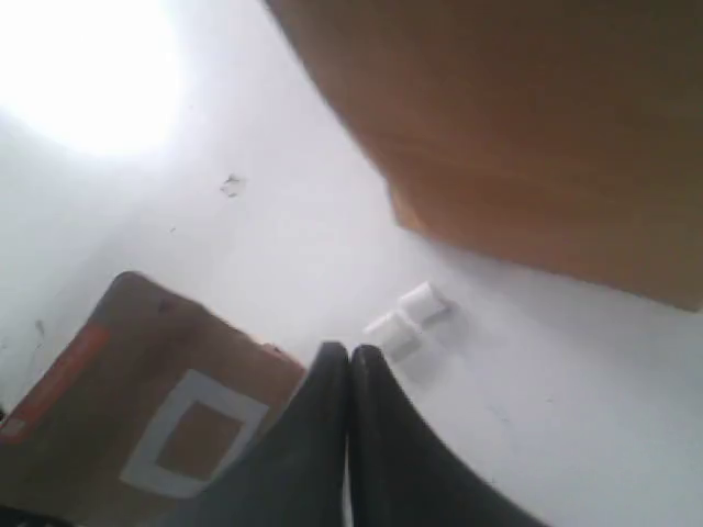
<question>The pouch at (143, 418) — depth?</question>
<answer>~28.5 centimeters</answer>
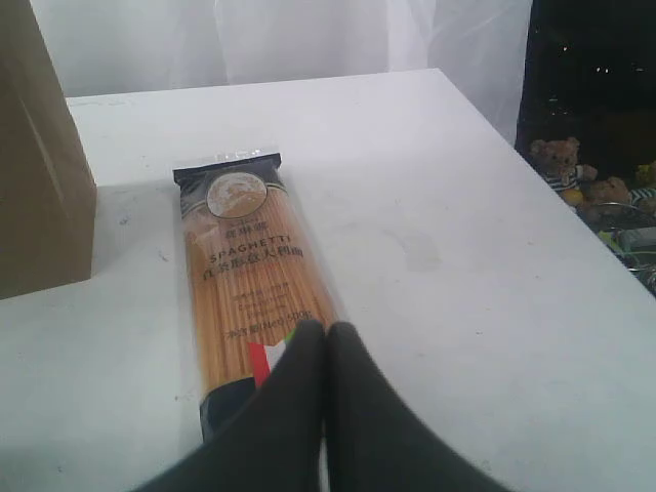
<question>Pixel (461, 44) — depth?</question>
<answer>~79.4 centimeters</answer>
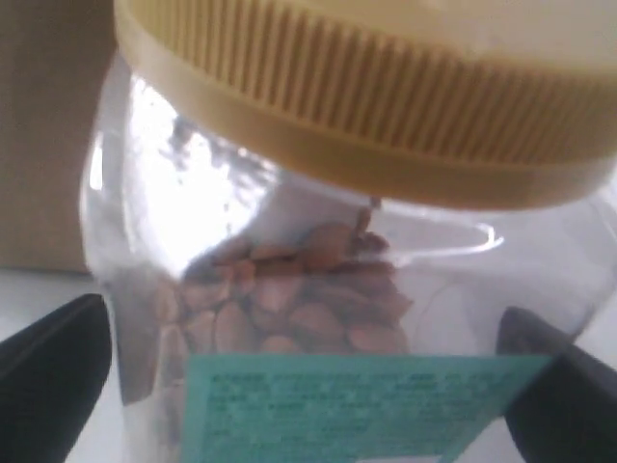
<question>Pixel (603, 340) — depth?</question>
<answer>~23.4 centimeters</answer>
